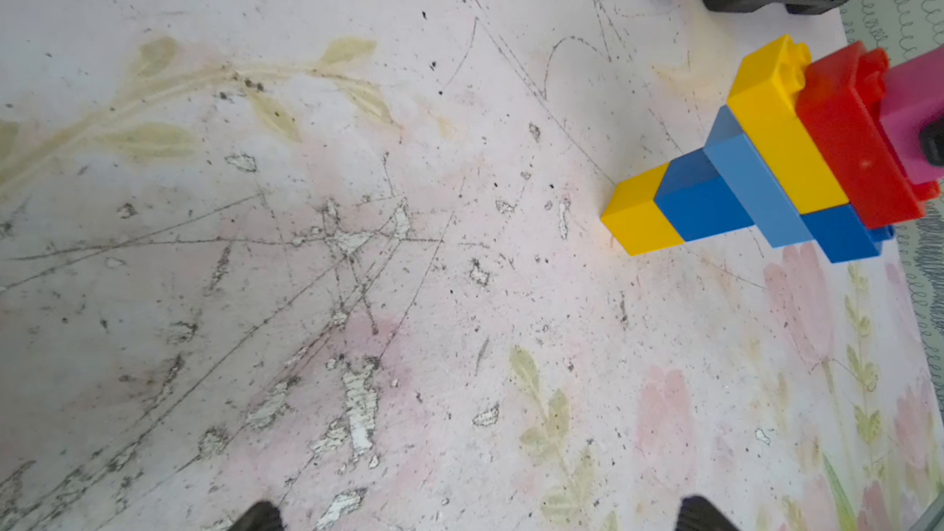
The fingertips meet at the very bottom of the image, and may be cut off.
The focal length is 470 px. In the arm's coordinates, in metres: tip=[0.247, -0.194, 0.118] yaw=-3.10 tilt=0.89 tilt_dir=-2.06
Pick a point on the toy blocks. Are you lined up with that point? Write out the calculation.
Toy blocks: at (763, 163)
Where the gripper would land, going straight down: (335, 466)
Gap right in the picture ≈ 0.150 m
Gap up in the picture ≈ 0.115 m
Picture right, in the arm's axes = (cos(yaw), sin(yaw)) = (cos(-3.10), sin(-3.10)) = (-0.999, -0.042)
Picture up, in the arm's axes = (-sin(yaw), cos(yaw)) = (0.042, -0.999)
Move = gap right × picture right + gap up × picture up = 0.150 × (-0.999, -0.042) + 0.115 × (0.042, -0.999) = (-0.145, -0.121) m
Target = tip + move = (0.247, -0.194) + (-0.145, -0.121) = (0.102, -0.315) m
Distance to move = √((-0.145)² + (-0.121)²) = 0.189 m
Lined up (within 0.02 m)? 0.189 ≥ 0.02, so no
